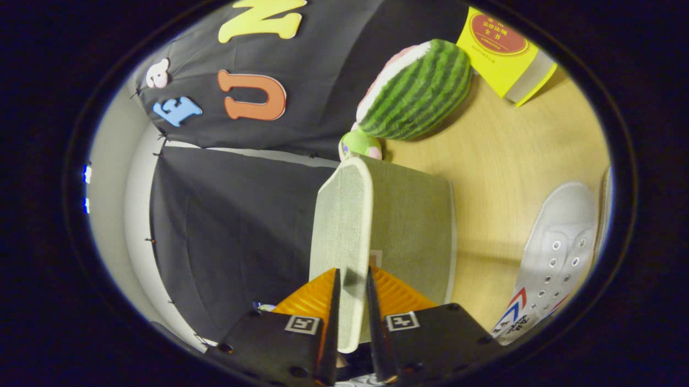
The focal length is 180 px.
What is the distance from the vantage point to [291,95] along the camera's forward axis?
54.3 cm

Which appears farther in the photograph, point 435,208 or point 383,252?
point 435,208

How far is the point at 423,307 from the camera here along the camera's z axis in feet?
0.23

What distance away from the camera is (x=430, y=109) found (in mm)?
238

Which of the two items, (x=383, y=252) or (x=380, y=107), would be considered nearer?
(x=383, y=252)

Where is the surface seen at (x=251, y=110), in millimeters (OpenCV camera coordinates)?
(-406, -412, 609)

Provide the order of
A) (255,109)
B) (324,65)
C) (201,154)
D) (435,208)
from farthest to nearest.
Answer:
(201,154), (255,109), (324,65), (435,208)

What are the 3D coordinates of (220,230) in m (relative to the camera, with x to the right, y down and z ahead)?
(-0.743, 0.251, 0.841)

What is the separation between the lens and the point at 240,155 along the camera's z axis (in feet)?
2.99

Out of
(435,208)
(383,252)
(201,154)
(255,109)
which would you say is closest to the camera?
(383,252)

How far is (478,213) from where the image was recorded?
7.78 inches

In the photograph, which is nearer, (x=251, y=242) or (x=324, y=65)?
(x=324, y=65)

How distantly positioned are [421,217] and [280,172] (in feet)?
2.99

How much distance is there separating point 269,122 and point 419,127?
0.68 m

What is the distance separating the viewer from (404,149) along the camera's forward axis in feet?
1.33

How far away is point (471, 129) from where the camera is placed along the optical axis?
0.720 feet

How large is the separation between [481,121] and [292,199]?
955 mm

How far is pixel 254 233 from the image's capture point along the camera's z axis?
0.91 meters

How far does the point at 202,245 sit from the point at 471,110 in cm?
134.9

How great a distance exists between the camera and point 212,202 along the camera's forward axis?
0.85 metres

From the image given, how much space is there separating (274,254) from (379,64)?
1132mm

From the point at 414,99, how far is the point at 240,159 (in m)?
1.00

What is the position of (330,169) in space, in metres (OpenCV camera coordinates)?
(-0.081, -0.161, 1.032)
